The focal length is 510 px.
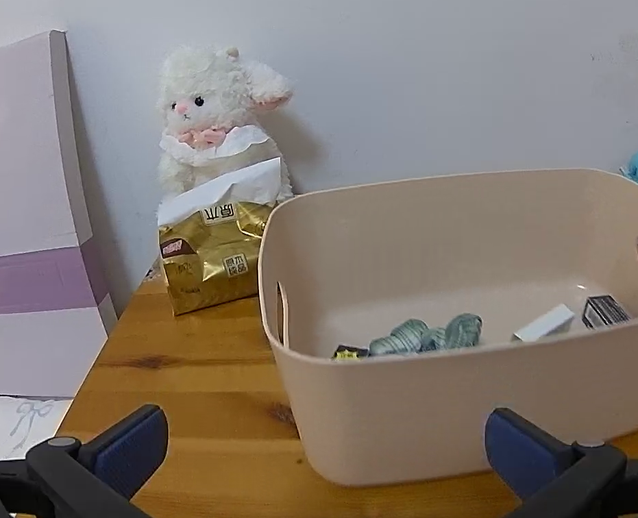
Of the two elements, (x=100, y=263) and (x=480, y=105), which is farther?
(x=100, y=263)

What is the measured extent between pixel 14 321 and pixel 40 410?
6.05 inches

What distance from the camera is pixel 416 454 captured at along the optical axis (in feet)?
0.85

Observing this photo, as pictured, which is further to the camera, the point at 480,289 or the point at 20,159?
the point at 20,159

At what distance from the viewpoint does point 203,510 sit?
28.6 cm

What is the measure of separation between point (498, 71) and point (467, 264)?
1.028 ft

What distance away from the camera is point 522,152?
25.19 inches

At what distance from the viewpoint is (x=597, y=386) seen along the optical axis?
23.6 centimetres

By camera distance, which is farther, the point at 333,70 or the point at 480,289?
the point at 333,70

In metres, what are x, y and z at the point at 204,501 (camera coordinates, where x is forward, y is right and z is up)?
(0.292, -0.073, -0.152)

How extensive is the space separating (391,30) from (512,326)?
38.5 centimetres

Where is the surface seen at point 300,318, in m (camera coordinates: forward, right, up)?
(0.399, -0.014, -0.047)

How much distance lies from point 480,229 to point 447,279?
0.05 m

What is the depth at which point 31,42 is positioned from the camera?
0.56 meters

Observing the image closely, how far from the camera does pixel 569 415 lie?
0.25m

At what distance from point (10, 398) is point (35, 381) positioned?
0.08m

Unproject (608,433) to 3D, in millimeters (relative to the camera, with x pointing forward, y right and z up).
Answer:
(268, 179, -106)

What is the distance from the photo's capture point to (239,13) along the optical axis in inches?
22.69

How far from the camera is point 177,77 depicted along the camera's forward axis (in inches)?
20.57

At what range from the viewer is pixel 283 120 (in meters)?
0.64

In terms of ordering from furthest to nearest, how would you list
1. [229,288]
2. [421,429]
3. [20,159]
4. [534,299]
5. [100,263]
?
[100,263] → [20,159] → [229,288] → [534,299] → [421,429]

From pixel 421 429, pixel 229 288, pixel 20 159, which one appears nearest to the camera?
pixel 421 429

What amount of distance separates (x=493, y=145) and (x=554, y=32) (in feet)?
0.57
